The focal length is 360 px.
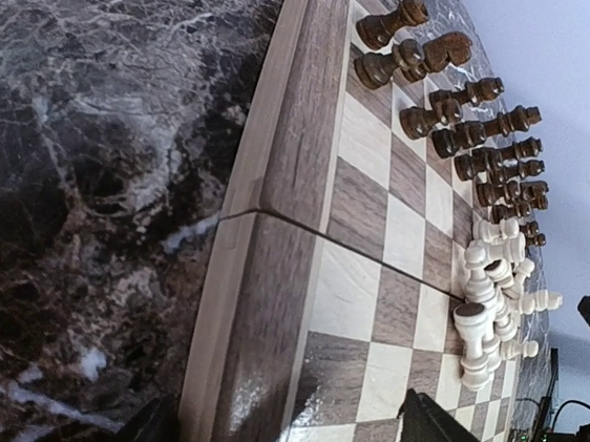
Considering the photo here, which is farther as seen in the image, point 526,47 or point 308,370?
point 526,47

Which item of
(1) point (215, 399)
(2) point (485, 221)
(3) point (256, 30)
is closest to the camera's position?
(1) point (215, 399)

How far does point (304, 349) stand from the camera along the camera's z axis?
100mm

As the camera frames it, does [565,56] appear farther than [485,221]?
Yes

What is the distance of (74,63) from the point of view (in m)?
0.089

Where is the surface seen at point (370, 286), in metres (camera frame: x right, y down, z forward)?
(0.027, 0.023, 0.124)

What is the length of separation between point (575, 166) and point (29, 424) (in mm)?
651

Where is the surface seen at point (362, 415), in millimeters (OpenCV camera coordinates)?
(25, 69, 114)

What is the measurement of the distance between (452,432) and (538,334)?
19.55 inches

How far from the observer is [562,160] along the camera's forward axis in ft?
1.497

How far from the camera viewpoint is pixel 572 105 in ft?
1.381

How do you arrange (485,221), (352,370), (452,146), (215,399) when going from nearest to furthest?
(215,399)
(352,370)
(452,146)
(485,221)

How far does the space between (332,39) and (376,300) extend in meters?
0.103

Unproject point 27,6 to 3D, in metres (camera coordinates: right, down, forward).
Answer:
(-0.084, -0.069, 0.078)

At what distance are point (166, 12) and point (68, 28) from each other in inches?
1.50

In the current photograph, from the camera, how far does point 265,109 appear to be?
0.390ft

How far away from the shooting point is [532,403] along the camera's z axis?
409 millimetres

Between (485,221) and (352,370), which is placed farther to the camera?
(485,221)

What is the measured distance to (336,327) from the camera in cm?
11.0

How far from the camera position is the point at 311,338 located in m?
0.102

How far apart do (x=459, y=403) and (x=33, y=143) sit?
8.77 inches

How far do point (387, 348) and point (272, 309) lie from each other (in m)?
0.058

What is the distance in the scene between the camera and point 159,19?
109mm
